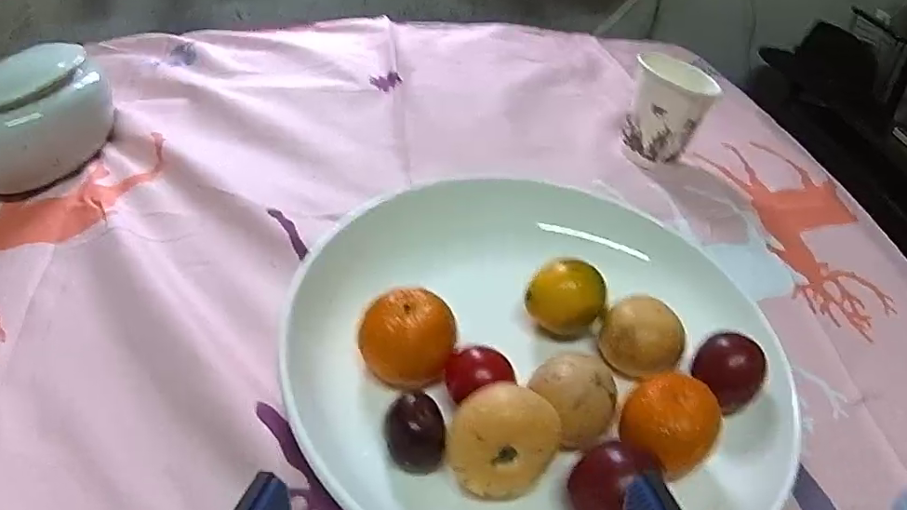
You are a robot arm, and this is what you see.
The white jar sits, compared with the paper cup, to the left in the photo.
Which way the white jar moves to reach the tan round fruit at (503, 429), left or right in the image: right.
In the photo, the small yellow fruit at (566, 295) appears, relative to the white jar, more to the right.
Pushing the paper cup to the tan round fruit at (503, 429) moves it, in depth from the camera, closer
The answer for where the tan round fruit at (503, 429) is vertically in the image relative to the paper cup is down.
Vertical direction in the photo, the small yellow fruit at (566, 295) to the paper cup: up.
